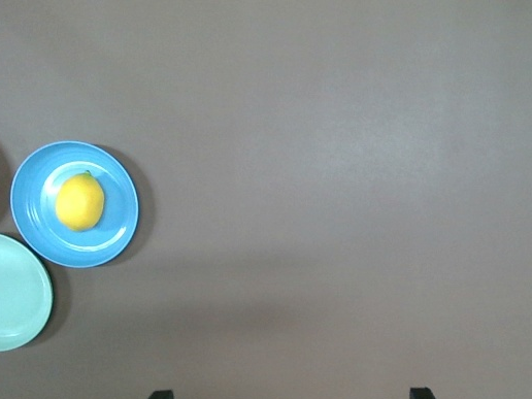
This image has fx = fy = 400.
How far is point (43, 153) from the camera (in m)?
0.62
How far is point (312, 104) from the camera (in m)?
0.63
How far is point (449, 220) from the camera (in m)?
0.65
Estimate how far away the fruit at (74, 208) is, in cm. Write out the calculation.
True span ≈ 8.1 cm
Edge pixels: (61, 222), (99, 184)
Apparent span = sqrt((99 - 61)^2 + (222 - 184)^2) = 54 px
Distance from the camera = focal length * true span / apparent span = 400 * 8.1 / 54 = 60.0 cm
